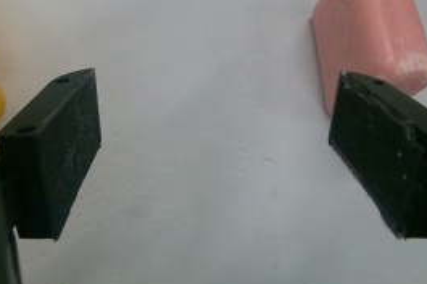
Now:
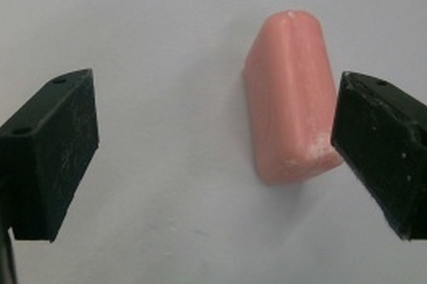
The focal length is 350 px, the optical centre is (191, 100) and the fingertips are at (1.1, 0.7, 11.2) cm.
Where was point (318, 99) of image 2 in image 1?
[404, 22]
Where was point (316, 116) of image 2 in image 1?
[404, 37]
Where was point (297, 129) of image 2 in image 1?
[386, 46]
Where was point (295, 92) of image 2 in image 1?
[382, 15]
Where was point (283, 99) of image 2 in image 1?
[370, 21]
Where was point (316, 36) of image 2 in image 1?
out of view
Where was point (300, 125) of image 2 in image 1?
[389, 42]
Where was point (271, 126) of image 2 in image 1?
[353, 52]
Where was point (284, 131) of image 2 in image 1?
[371, 49]
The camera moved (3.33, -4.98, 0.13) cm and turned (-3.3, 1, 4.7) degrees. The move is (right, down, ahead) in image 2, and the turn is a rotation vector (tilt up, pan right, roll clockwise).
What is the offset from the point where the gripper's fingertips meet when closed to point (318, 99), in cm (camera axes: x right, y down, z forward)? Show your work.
Match in image 1: (404, 22)
Lens distortion: small
Without the rotation = (404, 22) rotated by (3.3, -1, -4.7) degrees = (391, -16)
Shift in y = -16 − 99 = -115 px
Pixels from centre = -16 − 100 = -116 px
Depth = (focal length × move down − pixels from centre × move ahead) / shift = (350 × (-4.98) − (-116) × 0.13) / (-115) = (-1743 − (-15.08)) / (-115) = -1727.92 / (-115) = 15.0 cm
Right of the camera = (x − centre x) × depth / focal length = (318 − 191) × 15.0 / 350 = 5.4 cm
Down from the camera = (y − centre y) × depth / focal length = (99 − 100) × 15.0 / 350 = 0.0 cm
From the fingertips = (right, down, depth) − fingertips = (5.4, 0.0, 15.0) − (1.1, 0.7, 11.2) = (4.3, -0.7, 3.8) cm
Between the fingers? no
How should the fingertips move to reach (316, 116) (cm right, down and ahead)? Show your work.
Match in image 1: (404, 37)
Lens distortion: small
Without the rotation = (404, 37) rotated by (3.3, -1, -4.7) degrees = (392, 0)
Shift in y = 0 − 116 = -116 px
Pixels from centre = 0 − 100 = -100 px
Depth = (focal length × move down − pixels from centre × move ahead) / shift = (350 × (-4.98) − (-100) × 0.13) / (-116) = (-1743 − (-13)) / (-116) = -1730 / (-116) = 14.9 cm
Right of the camera = (x − centre x) × depth / focal length = (316 − 191) × 14.9 / 350 = 5.3 cm
Down from the camera = (y − centre y) × depth / focal length = (116 − 100) × 14.9 / 350 = 0.7 cm
From the fingertips = (right, down, depth) − fingertips = (5.3, 0.7, 14.9) − (1.1, 0.7, 11.2) = (4.2, 0.0, 3.7) cm
Between the fingers? no
